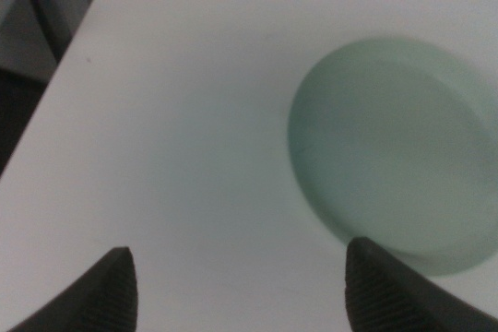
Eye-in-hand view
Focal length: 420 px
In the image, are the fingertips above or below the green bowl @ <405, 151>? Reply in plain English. The fingertips appear below the green bowl @ <405, 151> in the image.
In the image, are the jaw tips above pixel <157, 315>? Yep.
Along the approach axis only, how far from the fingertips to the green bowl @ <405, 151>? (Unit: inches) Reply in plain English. The axial distance from the jaws to the green bowl @ <405, 151> is 8.6 in.
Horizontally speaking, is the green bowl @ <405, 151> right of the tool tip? Yep.
